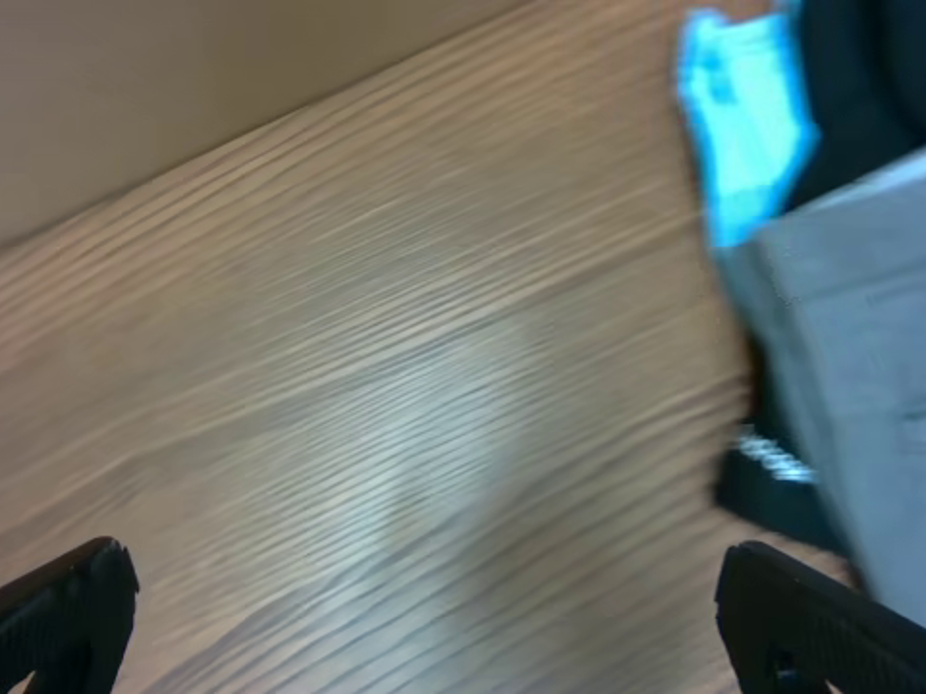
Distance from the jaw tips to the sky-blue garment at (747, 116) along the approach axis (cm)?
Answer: 28.2 cm
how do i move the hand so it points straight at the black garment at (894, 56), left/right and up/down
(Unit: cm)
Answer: right: 24.3 cm, up: 7.4 cm
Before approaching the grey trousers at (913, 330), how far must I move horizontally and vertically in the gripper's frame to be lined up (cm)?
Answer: right: 21.4 cm, down: 3.7 cm
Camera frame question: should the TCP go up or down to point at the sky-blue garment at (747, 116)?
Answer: up
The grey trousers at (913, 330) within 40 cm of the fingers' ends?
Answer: yes
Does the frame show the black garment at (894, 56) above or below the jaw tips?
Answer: above
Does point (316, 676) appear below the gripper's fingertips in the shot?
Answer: yes
